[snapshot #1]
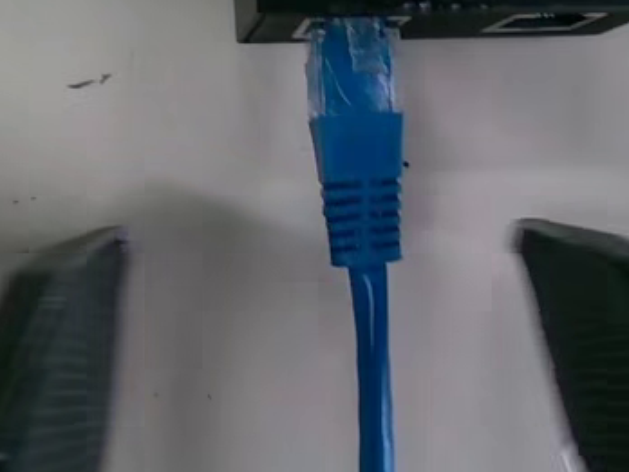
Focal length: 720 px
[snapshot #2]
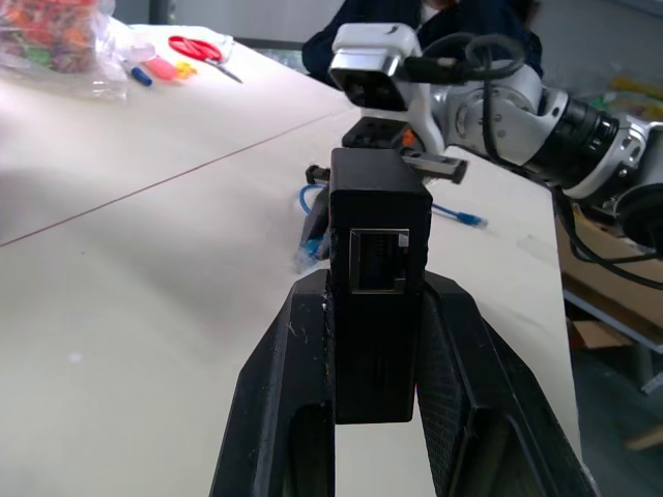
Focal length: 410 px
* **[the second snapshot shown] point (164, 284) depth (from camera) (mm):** 253
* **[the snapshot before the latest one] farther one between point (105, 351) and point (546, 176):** point (546, 176)
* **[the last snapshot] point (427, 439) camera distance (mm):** 78
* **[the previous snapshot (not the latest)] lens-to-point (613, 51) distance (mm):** 121
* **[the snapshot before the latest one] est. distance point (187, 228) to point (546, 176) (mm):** 59
